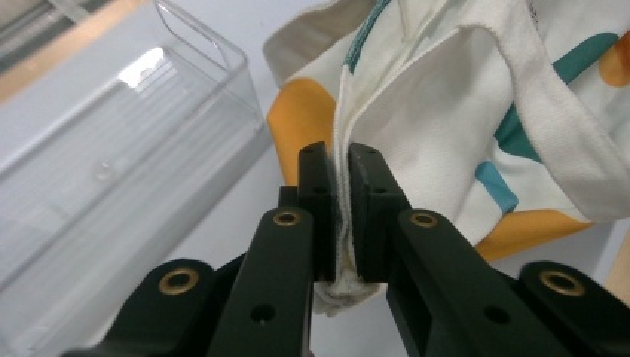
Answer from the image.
Is the spot at pixel (20, 112) nearer to the camera than the spot at pixel (119, 198), or the other way round?
A) the spot at pixel (119, 198) B) the spot at pixel (20, 112)
A) the spot at pixel (119, 198)
What's the depth to the spot at pixel (132, 103)?
A) 23.1 inches B) 85.3 inches C) 44.4 inches D) 12.0 inches
D) 12.0 inches
Camera-to-spot at pixel (173, 149) range?
A) 7.3 inches B) 11.1 inches
B) 11.1 inches
